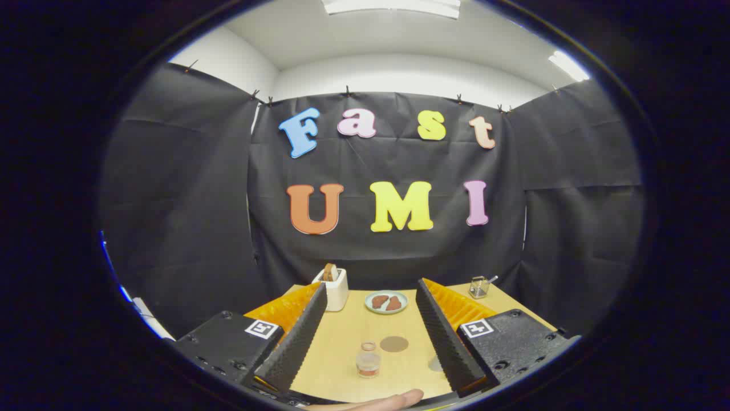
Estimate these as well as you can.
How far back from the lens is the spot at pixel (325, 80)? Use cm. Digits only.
99.3
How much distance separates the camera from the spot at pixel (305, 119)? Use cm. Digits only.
98.3
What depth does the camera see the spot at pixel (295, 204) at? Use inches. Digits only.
37.8
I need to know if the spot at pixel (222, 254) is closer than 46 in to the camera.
Yes.
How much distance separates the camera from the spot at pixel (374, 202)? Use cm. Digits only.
97.5
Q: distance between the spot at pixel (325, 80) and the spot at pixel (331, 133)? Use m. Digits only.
0.584
